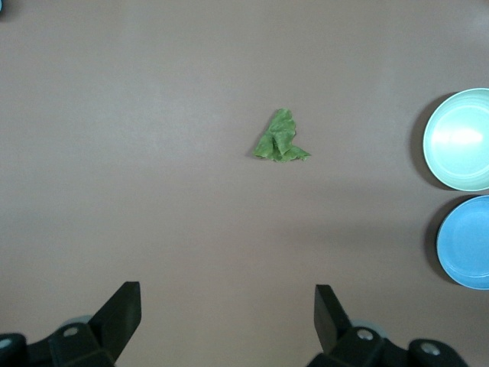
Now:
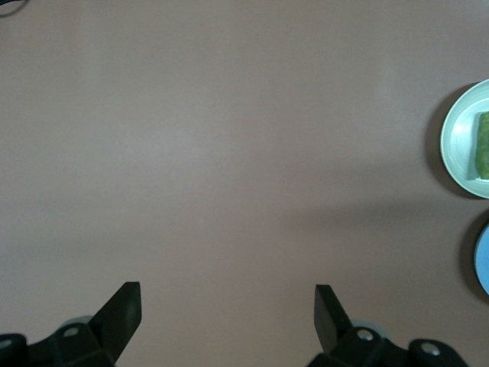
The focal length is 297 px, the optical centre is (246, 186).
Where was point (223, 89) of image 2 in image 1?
[249, 65]
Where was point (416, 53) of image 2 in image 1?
[414, 60]
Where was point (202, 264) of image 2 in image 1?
[208, 216]
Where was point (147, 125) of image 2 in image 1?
[178, 87]
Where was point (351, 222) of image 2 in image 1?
[342, 196]
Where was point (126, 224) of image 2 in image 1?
[146, 172]
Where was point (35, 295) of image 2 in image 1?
[53, 226]
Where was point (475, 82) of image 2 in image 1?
[458, 92]
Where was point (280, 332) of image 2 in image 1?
[268, 284]
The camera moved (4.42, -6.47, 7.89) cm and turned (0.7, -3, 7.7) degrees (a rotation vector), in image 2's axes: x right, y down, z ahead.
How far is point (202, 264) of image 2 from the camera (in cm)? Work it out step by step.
Match in image 1: (208, 216)
Lens distortion: small
With the camera's turn undone = (208, 216) rotated by (-0.7, 3, -7.7) degrees = (228, 223)
Shift in y = 223 − 264 = -41 px
Pixels from centre = 223 − 186 = 37 px
Depth = (focal length × move down − pixels from centre × move ahead) / shift = (297 × (-6.47) − 37 × 7.89) / (-41) = (-1921.59 − 291.93) / (-41) = -2213.52 / (-41) = 54.0 cm
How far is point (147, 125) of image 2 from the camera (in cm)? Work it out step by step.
Match in image 1: (178, 87)
Lens distortion: small
With the camera's turn undone = (178, 87) rotated by (-0.7, 3, -7.7) degrees = (182, 101)
Shift in x = 182 − 147 = 35 px
Pixels from centre = 182 − 246 = -64 px
Depth = (focal length × move right − pixels from centre × move ahead) / shift = (297 × 4.42 − (-64) × 7.89) / 35 = (1312.74 − (-504.96)) / 35 = 1817.7 / 35 = 51.9 cm
